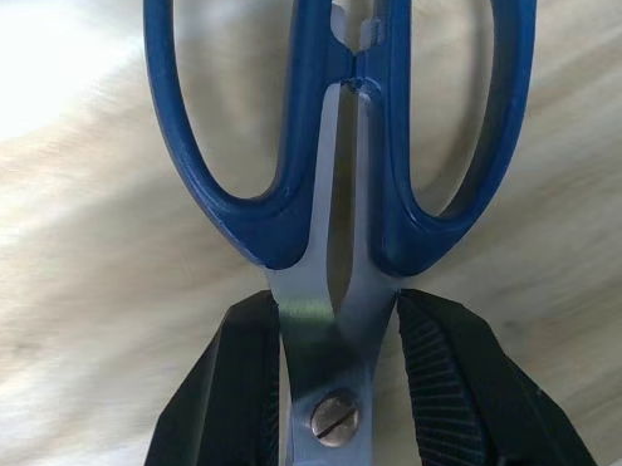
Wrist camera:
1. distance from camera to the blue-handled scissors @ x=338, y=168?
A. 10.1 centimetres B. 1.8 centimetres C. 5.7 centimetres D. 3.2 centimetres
A
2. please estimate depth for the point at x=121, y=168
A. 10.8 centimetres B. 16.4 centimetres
A
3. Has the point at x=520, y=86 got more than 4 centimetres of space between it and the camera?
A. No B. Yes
B
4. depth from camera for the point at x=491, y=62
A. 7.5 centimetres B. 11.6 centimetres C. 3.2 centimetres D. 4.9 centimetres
B
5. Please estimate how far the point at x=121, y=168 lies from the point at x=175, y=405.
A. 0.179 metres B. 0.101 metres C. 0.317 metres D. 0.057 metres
D
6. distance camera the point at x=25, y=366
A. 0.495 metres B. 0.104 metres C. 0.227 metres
B
